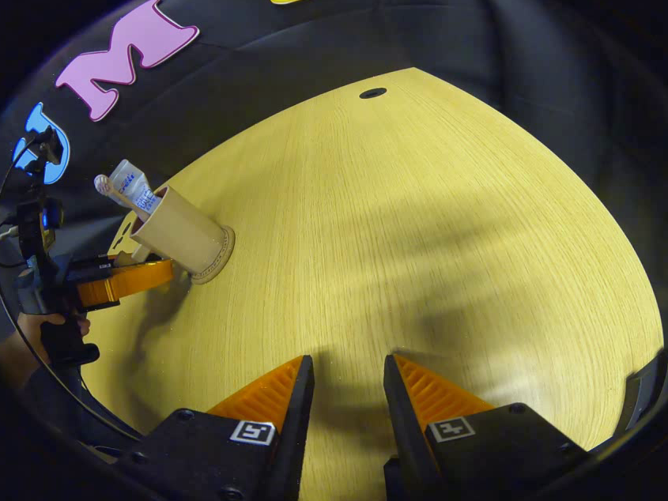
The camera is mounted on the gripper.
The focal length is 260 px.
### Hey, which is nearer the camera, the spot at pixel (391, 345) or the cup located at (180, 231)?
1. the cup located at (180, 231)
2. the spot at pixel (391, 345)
2

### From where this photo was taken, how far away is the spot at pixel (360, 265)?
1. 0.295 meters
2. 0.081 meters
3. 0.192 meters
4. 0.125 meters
3

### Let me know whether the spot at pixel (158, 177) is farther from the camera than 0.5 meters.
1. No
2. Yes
2

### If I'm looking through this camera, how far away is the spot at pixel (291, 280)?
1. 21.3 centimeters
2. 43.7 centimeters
1

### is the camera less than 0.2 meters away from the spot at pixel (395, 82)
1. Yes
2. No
2

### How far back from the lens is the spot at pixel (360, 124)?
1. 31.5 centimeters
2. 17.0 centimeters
1

